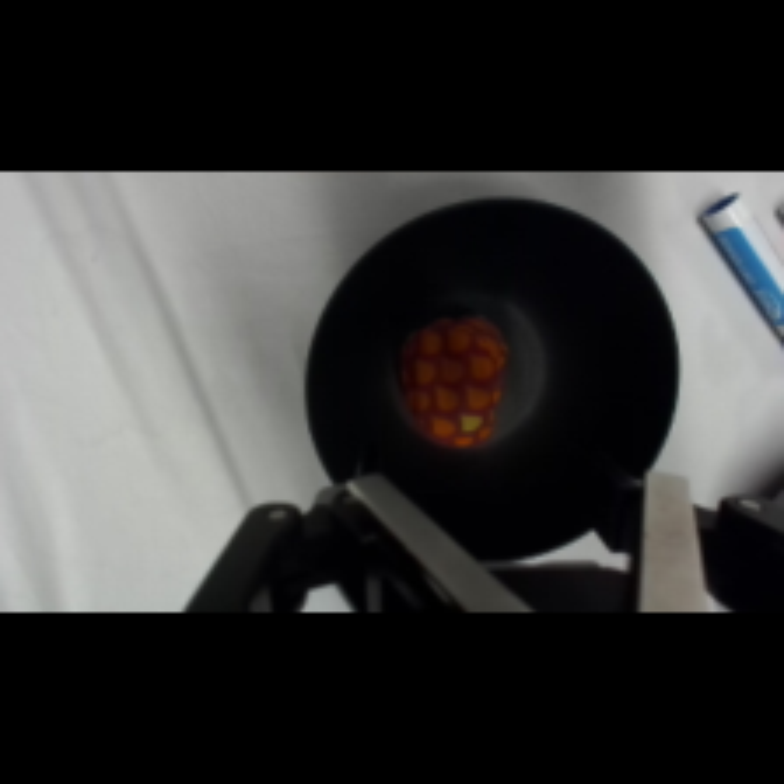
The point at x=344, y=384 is 3.0 cm above the work surface.
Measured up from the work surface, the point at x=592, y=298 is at 3.4 cm.
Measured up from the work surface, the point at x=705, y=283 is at 0.0 cm.
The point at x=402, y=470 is 2.0 cm above the work surface.
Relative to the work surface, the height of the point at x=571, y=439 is 2.1 cm.
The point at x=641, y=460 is 5.8 cm above the work surface.
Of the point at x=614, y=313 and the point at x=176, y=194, the point at x=614, y=313 is higher.
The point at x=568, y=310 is 1.8 cm above the work surface.
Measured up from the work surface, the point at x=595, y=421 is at 2.8 cm.
